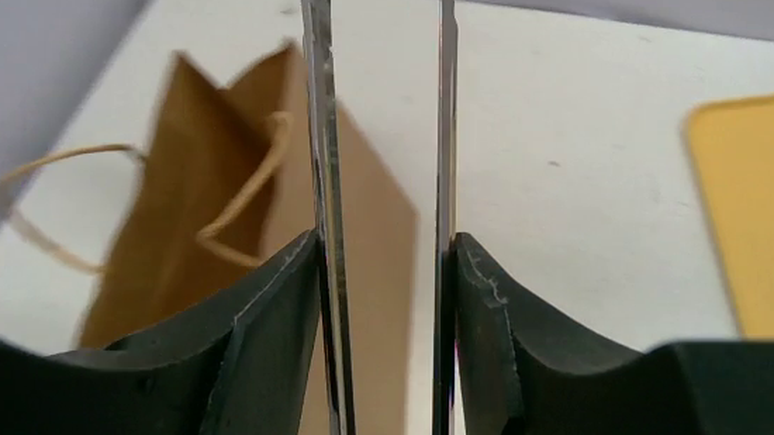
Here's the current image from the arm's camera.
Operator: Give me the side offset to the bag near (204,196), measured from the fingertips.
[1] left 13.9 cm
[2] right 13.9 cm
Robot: 1
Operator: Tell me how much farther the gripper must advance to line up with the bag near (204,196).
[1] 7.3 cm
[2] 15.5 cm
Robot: 2
